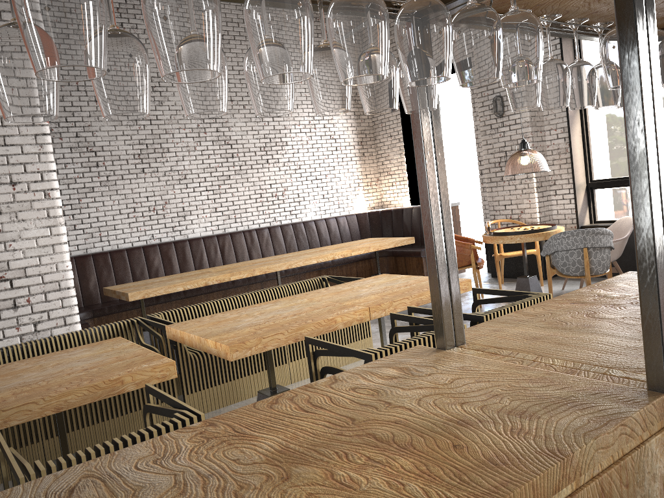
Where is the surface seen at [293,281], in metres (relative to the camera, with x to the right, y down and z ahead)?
(-0.58, 0.66, 8.59)

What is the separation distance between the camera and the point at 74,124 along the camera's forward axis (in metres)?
7.75

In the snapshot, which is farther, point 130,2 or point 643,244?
point 130,2

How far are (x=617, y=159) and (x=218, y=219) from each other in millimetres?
5732

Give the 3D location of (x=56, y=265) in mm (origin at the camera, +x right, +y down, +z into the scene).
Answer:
(-2079, 213, 4331)

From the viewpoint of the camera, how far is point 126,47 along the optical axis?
0.94 meters

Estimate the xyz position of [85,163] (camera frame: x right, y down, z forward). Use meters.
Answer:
(-3.36, -1.00, 7.83)

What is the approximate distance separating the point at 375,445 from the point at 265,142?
8724 mm

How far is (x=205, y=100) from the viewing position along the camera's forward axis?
1.03 metres

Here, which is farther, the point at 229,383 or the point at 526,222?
the point at 526,222

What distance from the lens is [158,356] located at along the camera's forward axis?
311cm

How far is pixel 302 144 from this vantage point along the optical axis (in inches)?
389

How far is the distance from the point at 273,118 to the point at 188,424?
309 inches

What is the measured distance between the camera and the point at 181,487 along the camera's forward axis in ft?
3.22

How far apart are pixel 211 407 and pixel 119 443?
92.9 inches

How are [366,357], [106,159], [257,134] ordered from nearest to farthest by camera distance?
[366,357], [106,159], [257,134]

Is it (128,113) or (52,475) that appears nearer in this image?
(128,113)

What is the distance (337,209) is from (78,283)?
4.62 metres

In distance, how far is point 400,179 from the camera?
10422 mm

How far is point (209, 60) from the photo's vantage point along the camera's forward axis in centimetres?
73

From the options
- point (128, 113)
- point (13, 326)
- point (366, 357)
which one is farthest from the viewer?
point (13, 326)

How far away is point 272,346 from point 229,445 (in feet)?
7.15

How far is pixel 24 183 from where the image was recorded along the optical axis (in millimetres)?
4211
